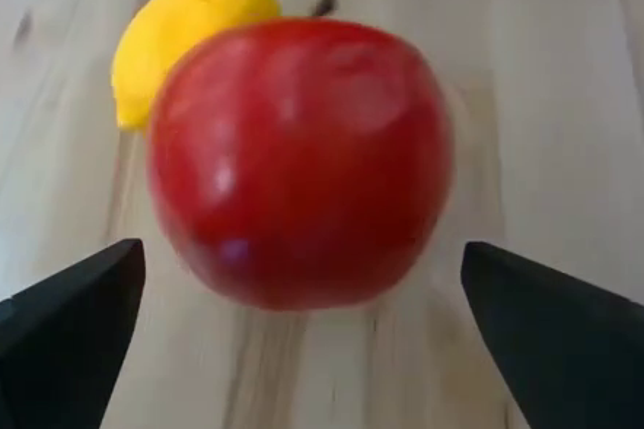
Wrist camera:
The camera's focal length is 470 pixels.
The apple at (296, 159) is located 4 centimetres from the end effector's fingertips.
